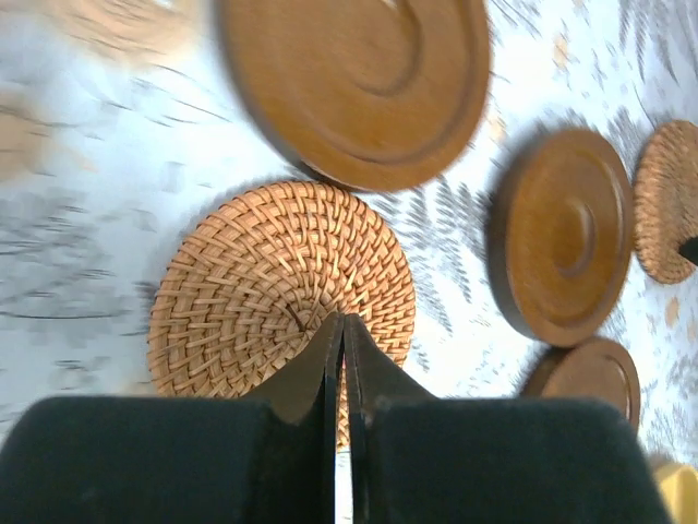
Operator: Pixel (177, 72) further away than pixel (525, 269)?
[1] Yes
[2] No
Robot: [2]
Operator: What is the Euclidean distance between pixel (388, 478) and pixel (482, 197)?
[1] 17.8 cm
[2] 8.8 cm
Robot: [1]
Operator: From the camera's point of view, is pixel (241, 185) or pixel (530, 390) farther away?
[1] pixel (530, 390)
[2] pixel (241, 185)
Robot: [1]
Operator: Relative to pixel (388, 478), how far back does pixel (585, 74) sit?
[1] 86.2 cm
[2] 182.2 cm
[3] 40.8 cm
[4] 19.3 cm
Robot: [4]
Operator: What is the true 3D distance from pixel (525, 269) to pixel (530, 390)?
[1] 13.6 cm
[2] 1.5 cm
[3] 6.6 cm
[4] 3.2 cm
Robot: [3]
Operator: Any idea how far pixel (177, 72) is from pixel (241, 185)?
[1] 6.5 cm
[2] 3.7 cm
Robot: [2]
